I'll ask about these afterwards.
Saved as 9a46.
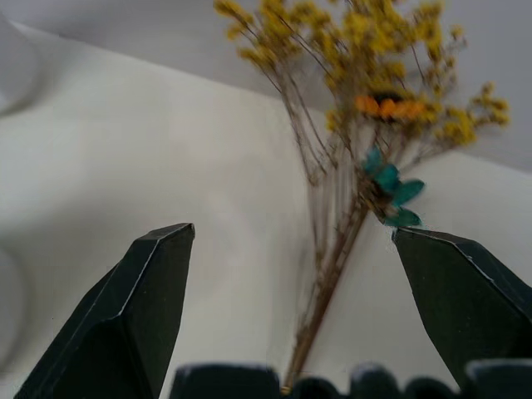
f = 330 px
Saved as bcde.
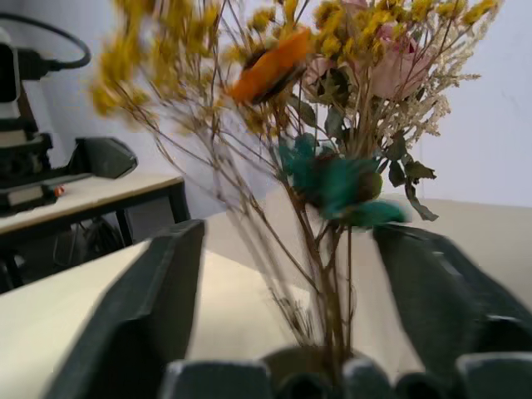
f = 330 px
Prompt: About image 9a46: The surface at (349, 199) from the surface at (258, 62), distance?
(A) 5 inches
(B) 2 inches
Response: (A)

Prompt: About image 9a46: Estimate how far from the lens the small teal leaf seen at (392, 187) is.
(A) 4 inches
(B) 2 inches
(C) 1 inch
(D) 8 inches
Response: (D)

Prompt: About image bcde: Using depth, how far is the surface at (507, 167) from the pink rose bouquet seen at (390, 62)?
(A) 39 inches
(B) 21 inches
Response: (B)

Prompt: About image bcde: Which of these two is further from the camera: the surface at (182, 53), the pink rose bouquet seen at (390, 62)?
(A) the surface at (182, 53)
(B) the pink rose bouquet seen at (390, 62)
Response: (B)

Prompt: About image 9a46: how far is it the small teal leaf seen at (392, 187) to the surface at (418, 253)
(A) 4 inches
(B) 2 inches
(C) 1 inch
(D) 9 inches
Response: (A)

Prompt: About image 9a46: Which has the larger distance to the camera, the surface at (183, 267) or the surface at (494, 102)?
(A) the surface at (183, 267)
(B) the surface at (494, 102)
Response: (B)

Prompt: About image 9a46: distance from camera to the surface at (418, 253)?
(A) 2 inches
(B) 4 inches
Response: (B)

